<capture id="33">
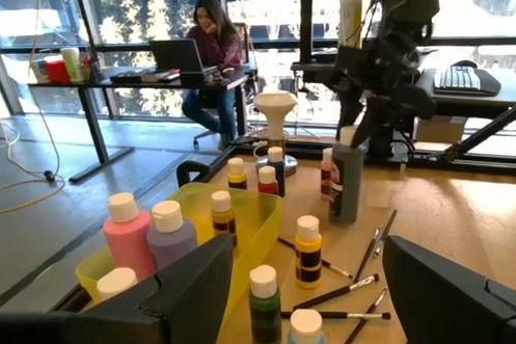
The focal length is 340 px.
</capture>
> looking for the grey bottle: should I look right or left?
right
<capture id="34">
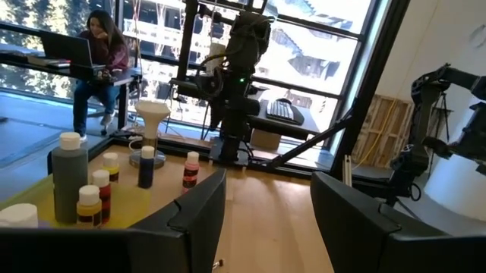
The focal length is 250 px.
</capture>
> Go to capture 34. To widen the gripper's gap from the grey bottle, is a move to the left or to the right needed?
right
